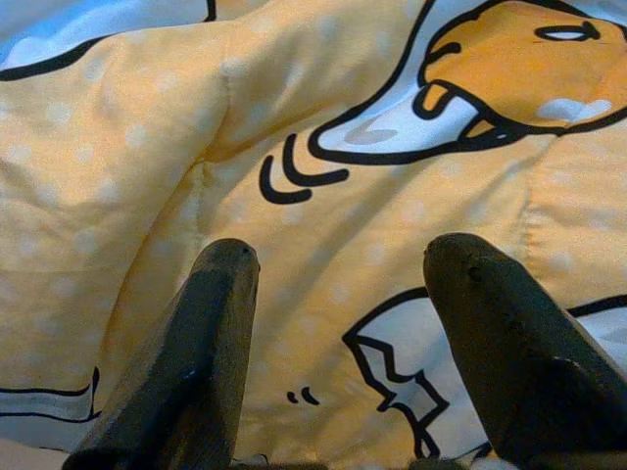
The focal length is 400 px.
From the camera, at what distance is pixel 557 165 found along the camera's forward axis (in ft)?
0.638

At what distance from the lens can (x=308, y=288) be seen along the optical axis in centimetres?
20.7

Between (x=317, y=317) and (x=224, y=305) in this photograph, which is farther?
(x=317, y=317)

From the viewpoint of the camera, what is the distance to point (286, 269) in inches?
8.06

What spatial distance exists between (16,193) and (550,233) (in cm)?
25.2

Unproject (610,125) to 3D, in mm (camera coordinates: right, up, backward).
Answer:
(161, 60, -205)

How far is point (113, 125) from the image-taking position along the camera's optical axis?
0.600ft

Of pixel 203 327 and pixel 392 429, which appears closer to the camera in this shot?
pixel 203 327

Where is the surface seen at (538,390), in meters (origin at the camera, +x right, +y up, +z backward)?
(0.037, -0.024, -0.063)

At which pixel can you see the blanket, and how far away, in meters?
(323, 128), 0.207 meters

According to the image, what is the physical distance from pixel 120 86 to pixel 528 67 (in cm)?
22.3

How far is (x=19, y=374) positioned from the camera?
22.5 cm

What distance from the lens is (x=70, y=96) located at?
0.644 feet

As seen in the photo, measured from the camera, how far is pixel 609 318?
0.600 ft

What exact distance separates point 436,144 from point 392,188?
34mm

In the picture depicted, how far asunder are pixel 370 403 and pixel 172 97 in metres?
0.204

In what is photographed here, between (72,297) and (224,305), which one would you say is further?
(72,297)

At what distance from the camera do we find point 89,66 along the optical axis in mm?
200
